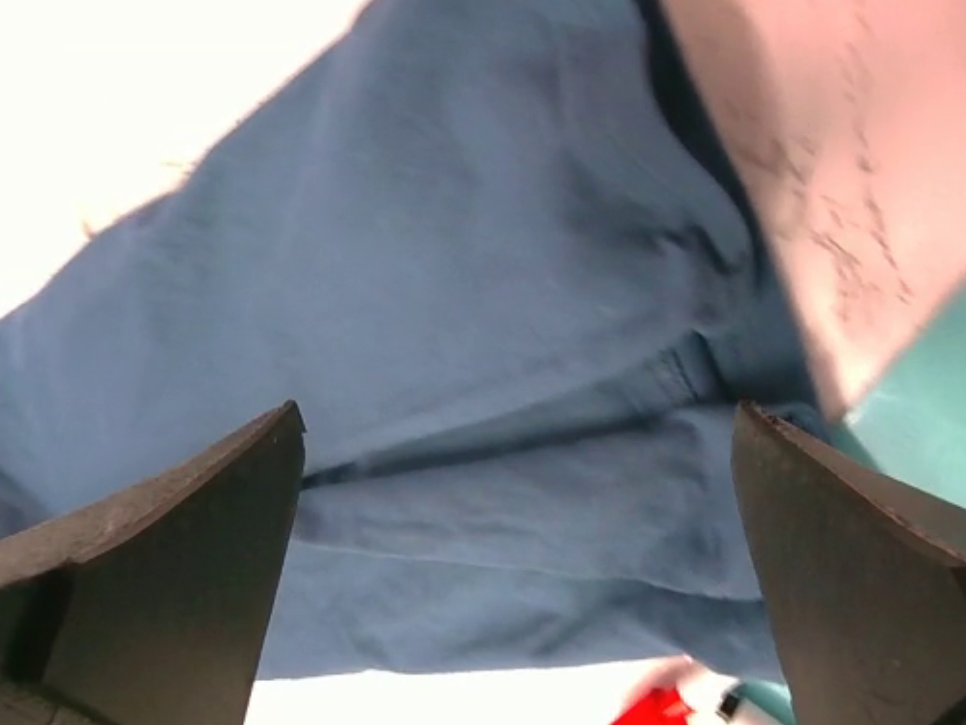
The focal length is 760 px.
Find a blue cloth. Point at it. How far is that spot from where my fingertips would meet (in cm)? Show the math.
Where the fingertips would meet: at (516, 426), depth: about 14.9 cm
Blue cloth: at (458, 246), depth: about 21.5 cm
Ahead = object depth - fingertip depth = 21.5 - 14.9 = 6.6 cm
Right of the fingertips: about -1.7 cm
Down from the fingertips: about -4.2 cm
Distance = sqrt(ahead^2 + right^2 + down^2) = sqrt(6.6^2 + (-1.7)^2 + (-4.2)^2) = 8.0 cm
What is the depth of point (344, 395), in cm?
27.6
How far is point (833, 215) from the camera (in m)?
0.17
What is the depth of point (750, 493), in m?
0.14
